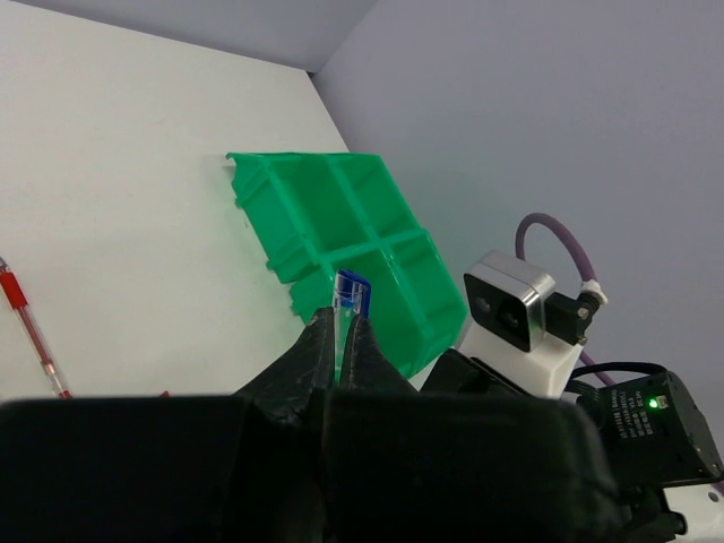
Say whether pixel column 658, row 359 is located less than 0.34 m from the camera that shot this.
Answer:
No
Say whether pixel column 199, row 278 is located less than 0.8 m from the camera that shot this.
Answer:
Yes
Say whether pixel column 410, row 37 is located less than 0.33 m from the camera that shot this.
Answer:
No
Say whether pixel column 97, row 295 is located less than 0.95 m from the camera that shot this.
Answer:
Yes
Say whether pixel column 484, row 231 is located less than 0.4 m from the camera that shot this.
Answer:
No
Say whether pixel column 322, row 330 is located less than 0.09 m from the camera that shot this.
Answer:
No
